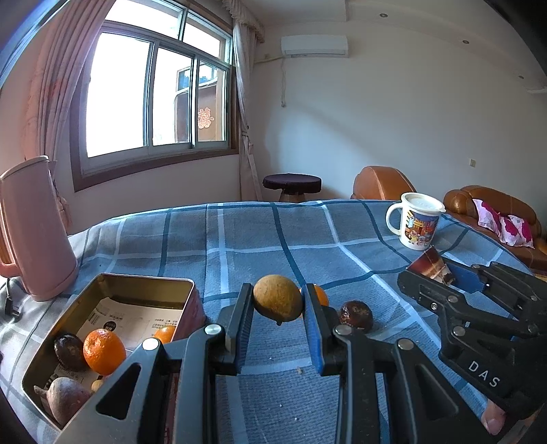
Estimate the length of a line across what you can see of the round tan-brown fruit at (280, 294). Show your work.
True size: about 2.4 cm
Endpoints: (267, 317), (289, 279)
Apparent size = sqrt((289 - 267)^2 + (317 - 279)^2) = 44 px
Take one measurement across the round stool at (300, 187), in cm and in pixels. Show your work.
True size: about 59.7 cm
Endpoints: (263, 186), (321, 189)
Apparent size = sqrt((321 - 263)^2 + (189 - 186)^2) = 58 px
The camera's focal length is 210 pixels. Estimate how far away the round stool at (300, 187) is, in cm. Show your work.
Distance from the camera = focal length * true size / apparent size = 210 * 59.7 / 58 = 216.2 cm
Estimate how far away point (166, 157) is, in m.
1.284
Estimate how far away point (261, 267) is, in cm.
30.7
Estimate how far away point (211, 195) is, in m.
1.936
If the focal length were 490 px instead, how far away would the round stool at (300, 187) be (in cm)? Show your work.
Distance from the camera = focal length * true size / apparent size = 490 * 59.7 / 58 = 504.4 cm
